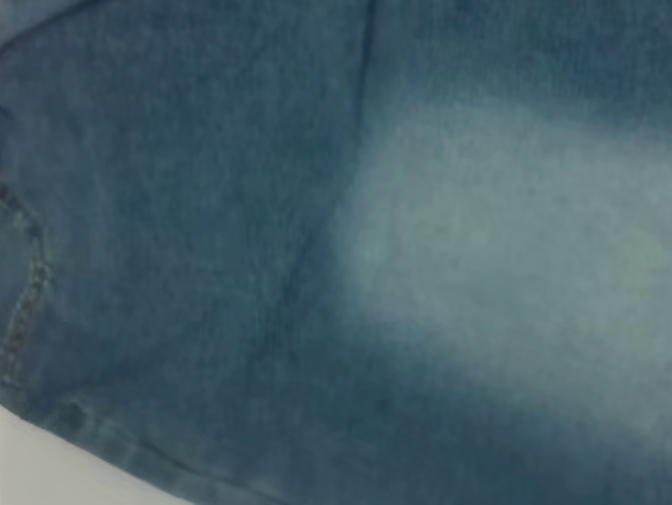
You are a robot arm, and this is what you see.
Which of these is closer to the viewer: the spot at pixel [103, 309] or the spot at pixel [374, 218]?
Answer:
The spot at pixel [374, 218].
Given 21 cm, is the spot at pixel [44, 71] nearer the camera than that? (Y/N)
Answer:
N.
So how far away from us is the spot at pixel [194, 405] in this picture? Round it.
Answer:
About 41 cm.
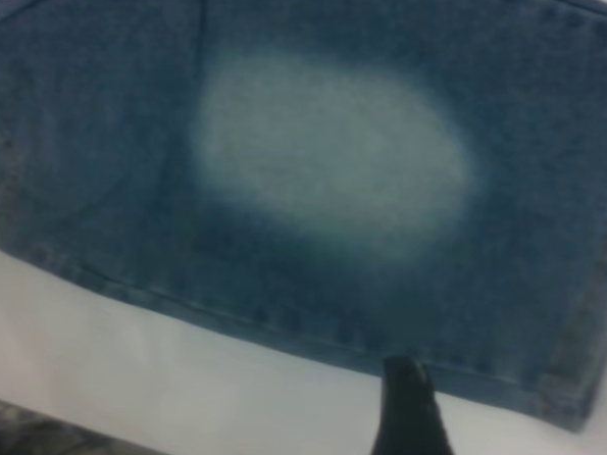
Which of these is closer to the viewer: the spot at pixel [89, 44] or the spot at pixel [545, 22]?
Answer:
The spot at pixel [545, 22].
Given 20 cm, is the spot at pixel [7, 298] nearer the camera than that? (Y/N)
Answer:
N.
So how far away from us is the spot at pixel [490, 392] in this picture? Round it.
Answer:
About 30 cm.
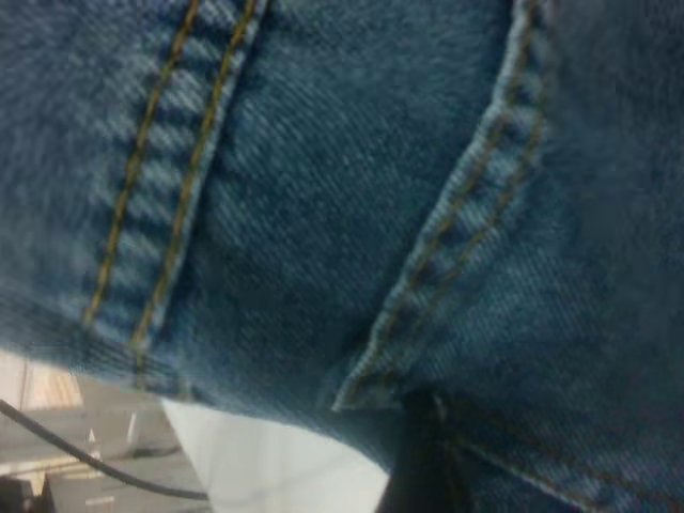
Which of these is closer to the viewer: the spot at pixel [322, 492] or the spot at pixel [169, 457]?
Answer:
The spot at pixel [322, 492].
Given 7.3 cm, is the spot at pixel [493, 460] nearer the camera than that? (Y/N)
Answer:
N.
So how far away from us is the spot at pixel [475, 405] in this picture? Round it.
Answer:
About 11 cm.
